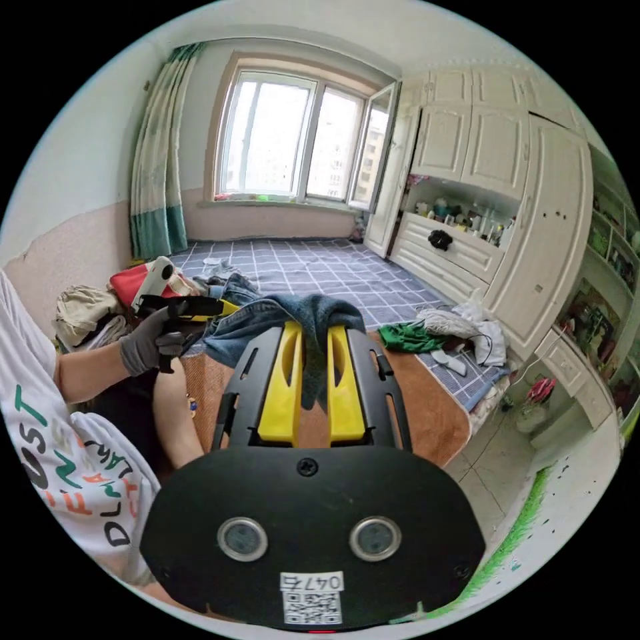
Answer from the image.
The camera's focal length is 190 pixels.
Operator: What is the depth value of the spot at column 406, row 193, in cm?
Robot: 148.2 centimeters.
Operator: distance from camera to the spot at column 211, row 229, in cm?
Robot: 164.9 centimeters.
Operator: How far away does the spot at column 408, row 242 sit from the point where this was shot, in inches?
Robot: 63.6 inches.
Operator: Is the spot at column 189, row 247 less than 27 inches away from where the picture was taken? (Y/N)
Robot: N.
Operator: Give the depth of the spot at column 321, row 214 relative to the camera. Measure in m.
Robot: 2.011 meters.
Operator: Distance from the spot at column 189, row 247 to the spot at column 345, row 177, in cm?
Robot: 210.3 centimeters.
